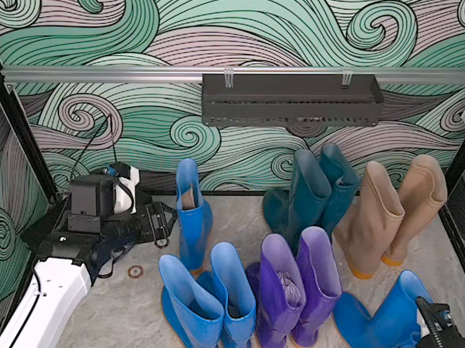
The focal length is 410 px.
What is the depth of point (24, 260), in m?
1.120
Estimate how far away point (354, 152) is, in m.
1.173
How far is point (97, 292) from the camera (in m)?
1.018
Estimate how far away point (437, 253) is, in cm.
110.0
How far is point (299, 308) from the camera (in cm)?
68.7
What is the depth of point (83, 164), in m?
1.195
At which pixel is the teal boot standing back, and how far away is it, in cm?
(292, 210), 98.7 cm
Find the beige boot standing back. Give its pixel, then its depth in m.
(364, 233), 0.957 m
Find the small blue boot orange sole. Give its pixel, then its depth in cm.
(196, 216), 85.1 cm
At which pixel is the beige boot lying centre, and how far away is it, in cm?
(425, 186), 91.8 cm
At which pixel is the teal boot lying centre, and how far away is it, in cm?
(343, 186), 89.0 cm
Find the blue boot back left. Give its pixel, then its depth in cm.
(195, 320), 69.4 cm
